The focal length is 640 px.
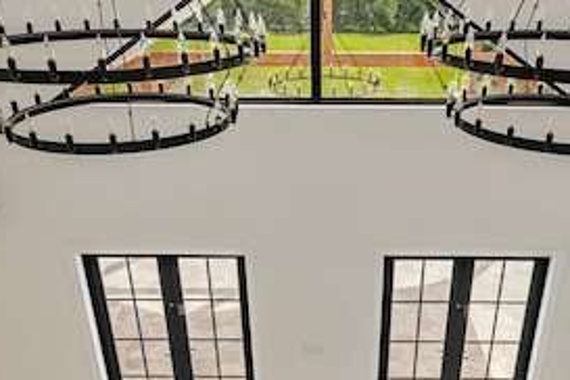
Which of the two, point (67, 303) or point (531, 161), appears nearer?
point (531, 161)

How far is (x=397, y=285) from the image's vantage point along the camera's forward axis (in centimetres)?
591

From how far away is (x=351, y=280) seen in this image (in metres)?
5.66

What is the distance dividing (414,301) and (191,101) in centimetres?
372

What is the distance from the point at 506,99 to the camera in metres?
2.97

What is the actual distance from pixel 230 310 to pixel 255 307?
0.46 metres

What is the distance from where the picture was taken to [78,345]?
620 centimetres

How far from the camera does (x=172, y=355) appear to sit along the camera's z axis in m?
6.40

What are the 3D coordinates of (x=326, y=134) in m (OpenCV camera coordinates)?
(0.35, -0.42, 5.16)

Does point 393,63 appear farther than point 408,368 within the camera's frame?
No

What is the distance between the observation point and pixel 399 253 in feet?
18.2

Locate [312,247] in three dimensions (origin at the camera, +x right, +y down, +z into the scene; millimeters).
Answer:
(249, 518, 5572)

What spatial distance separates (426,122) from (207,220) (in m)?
2.00

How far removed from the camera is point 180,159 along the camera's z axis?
536 cm

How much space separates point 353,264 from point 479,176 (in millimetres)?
1314

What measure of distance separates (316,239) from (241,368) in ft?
5.91

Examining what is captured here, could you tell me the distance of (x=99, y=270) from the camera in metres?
6.08

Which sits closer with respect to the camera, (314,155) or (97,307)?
(314,155)

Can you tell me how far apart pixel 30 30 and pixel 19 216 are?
10.6ft

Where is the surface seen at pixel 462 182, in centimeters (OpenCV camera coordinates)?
(147, -5, 521)

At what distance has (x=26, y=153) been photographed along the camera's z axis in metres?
5.48
